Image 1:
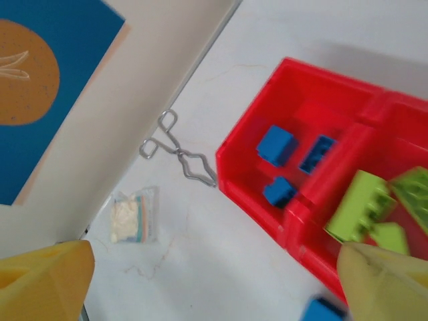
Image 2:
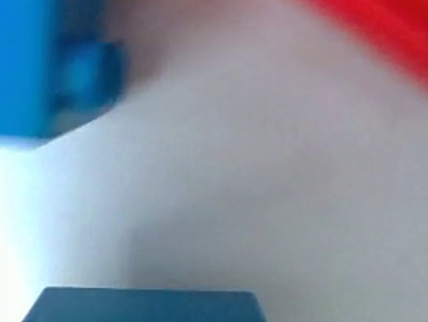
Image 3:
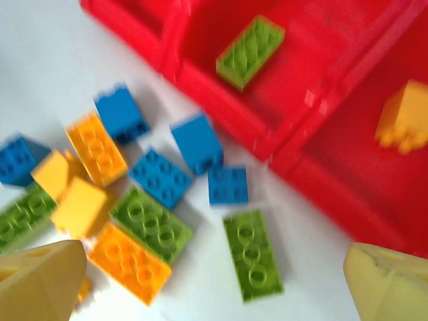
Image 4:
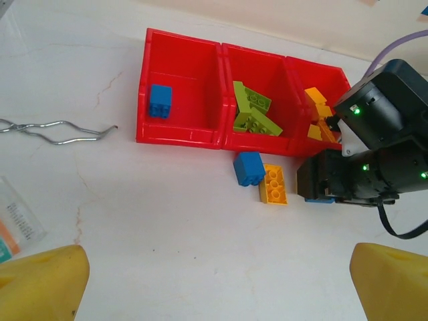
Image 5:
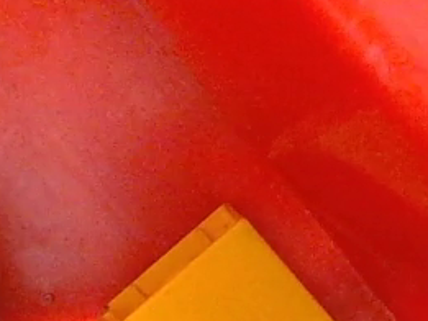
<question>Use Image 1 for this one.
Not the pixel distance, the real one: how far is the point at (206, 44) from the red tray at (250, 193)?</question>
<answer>387 mm</answer>
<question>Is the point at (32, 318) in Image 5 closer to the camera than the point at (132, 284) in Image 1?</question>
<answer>yes</answer>
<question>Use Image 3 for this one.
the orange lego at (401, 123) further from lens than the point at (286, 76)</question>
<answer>no</answer>
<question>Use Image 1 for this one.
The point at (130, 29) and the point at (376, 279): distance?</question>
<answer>523 mm</answer>
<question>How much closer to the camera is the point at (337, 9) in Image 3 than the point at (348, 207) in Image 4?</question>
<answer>159 mm</answer>
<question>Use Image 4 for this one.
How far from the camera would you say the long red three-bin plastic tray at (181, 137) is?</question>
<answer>365 mm</answer>
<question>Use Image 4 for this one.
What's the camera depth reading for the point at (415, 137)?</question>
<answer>239 mm</answer>
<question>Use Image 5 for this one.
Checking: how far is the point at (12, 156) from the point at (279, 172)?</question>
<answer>48 mm</answer>
